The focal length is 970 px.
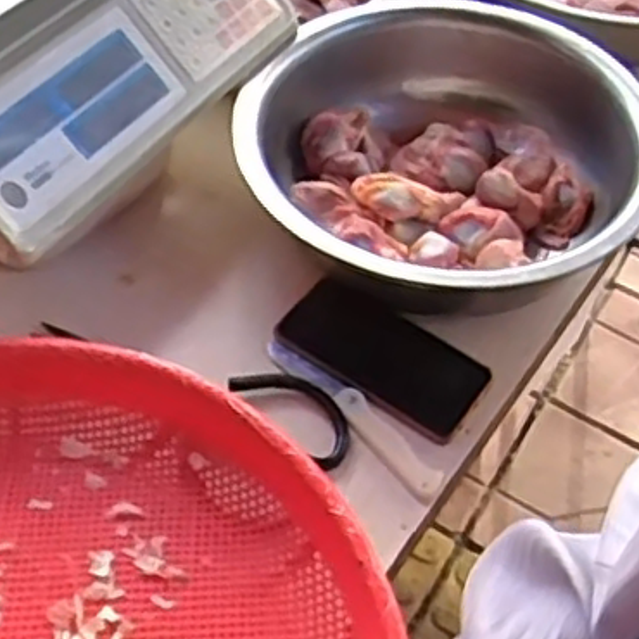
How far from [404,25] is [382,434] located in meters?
0.385

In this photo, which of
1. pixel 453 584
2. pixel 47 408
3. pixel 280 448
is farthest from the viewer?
pixel 453 584

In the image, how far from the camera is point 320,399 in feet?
2.366

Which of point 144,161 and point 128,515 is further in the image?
point 144,161

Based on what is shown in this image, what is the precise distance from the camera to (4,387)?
0.688 m

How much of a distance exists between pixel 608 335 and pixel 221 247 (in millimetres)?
1053

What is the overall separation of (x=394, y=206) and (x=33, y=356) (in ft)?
0.977

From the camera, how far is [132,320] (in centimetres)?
78.9

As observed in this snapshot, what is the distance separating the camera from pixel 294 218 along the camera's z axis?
69.5cm

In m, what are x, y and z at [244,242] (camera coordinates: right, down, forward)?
(-0.062, -0.064, 0.804)

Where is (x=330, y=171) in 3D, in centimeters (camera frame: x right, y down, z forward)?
(1.0, -12.9, 83.8)

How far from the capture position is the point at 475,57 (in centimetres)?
87.4

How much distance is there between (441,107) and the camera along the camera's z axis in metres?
0.892

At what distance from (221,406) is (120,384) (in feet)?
0.254

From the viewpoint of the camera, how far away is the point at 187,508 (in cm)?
66.8

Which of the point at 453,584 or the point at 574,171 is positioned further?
the point at 453,584

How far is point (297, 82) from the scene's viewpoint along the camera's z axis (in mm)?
879

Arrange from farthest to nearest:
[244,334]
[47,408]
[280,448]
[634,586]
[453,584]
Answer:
[453,584], [244,334], [47,408], [280,448], [634,586]

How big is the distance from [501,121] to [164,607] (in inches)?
20.42

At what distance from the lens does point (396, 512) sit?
676 mm

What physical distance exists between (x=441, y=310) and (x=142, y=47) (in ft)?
1.009

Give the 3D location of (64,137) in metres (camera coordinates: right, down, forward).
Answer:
(-0.182, -0.130, 0.694)

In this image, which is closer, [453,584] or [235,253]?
[235,253]
